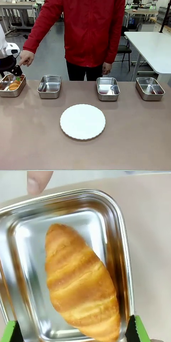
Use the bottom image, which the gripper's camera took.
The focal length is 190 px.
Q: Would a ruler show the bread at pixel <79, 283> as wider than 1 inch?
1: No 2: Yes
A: 2
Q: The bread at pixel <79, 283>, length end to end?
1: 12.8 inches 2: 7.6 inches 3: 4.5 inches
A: 3
